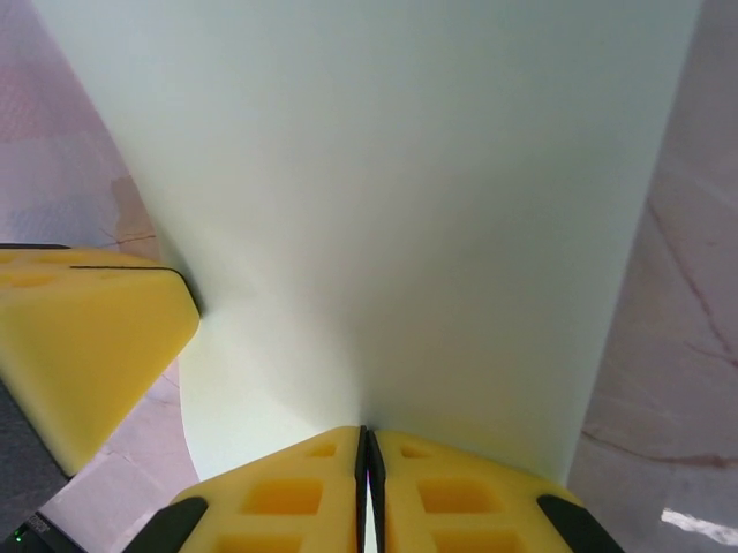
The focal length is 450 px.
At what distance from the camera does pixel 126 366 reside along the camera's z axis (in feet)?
0.290

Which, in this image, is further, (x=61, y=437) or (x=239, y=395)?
(x=239, y=395)

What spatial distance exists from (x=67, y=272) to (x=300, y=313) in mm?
49

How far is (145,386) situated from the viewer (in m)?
0.093

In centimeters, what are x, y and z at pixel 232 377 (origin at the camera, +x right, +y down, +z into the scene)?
(-3.3, 2.5, 11.3)

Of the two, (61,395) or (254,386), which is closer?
(61,395)

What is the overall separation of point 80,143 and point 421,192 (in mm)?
89

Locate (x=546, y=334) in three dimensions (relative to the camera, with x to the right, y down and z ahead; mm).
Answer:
(25, 8, 62)

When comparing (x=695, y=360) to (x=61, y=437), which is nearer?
(x=695, y=360)

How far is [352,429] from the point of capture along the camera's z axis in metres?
0.086

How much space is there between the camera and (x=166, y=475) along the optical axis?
0.170 m

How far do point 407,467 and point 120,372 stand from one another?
2.27 inches

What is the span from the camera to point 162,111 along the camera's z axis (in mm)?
86

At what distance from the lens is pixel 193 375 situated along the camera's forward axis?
0.124 m

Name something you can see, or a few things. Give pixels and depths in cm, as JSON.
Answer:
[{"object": "paper", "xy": [381, 196], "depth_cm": 6.7}]

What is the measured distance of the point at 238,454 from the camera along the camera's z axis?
129 millimetres

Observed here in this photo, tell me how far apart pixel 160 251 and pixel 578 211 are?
0.298ft

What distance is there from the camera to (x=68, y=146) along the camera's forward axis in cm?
11.0
